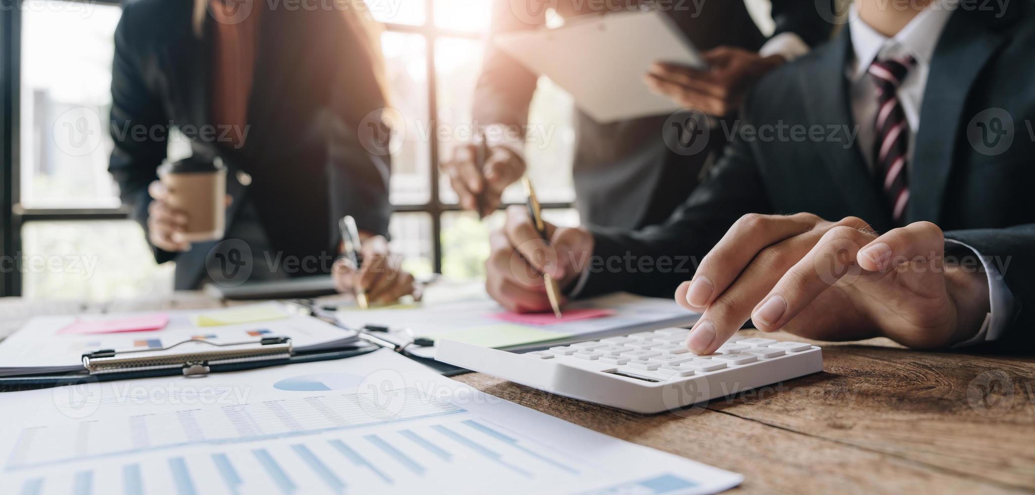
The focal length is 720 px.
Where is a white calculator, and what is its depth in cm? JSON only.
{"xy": [643, 368], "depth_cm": 35.4}
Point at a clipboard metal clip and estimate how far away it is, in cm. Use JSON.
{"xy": [187, 357], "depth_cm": 42.6}
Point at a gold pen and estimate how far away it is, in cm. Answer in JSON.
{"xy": [542, 233], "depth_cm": 60.6}
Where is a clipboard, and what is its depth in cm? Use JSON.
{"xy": [607, 61], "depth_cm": 83.7}
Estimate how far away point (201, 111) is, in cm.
114.3
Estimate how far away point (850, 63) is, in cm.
70.4
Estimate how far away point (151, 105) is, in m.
1.205
